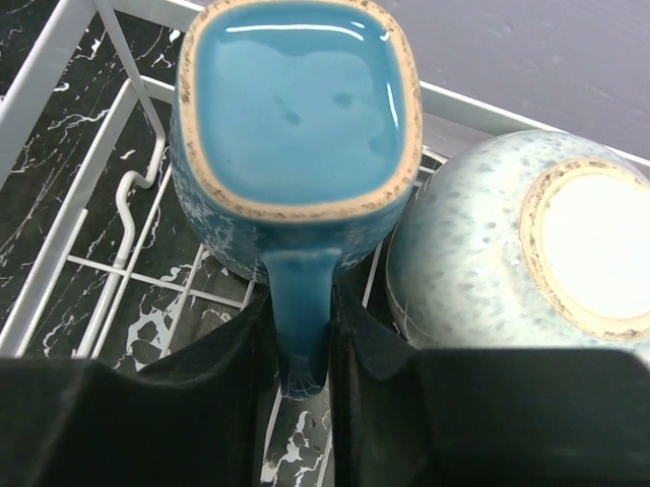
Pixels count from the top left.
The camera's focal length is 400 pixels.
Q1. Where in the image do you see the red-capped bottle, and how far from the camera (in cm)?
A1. I can't spot any red-capped bottle.

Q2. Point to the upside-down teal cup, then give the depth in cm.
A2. x=295, y=101, 8.8 cm

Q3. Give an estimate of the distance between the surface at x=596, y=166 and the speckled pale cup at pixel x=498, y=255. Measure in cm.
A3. Roughly 4.2 cm in a straight line.

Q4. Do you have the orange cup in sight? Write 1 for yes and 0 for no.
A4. 0

